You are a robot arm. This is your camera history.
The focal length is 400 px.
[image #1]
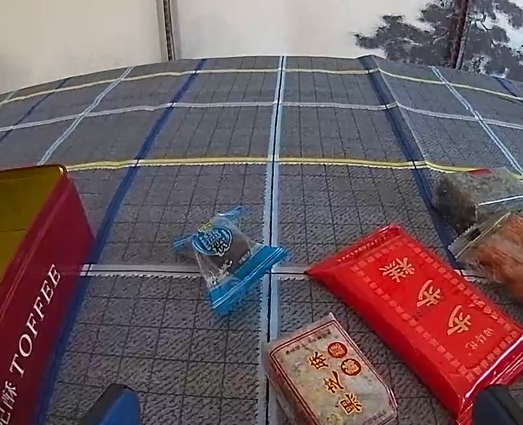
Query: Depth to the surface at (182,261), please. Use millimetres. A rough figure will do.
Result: Maybe 212 mm.
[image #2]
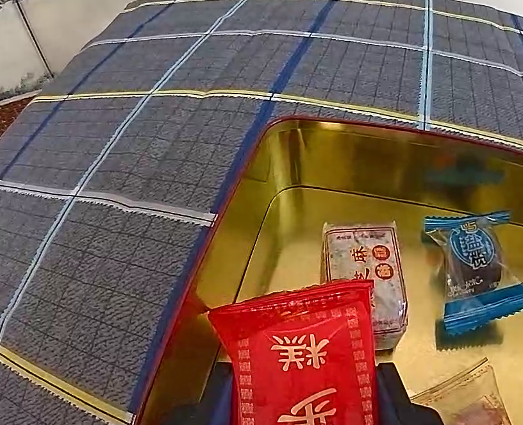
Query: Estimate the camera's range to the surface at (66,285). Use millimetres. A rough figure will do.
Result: Around 197 mm.
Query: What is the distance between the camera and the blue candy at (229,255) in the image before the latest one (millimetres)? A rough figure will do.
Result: 187 mm, roughly.
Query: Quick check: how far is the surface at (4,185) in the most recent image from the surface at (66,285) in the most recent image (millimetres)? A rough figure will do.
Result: approx 141 mm
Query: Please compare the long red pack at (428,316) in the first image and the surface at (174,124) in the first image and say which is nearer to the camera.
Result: The long red pack at (428,316) in the first image is nearer.
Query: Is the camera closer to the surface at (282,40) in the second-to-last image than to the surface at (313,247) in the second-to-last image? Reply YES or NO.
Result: NO
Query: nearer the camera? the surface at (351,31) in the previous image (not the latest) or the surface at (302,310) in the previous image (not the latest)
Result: Pretty sure it's the surface at (302,310) in the previous image (not the latest).
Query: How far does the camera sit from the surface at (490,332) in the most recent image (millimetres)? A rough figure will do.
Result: That's 148 mm.
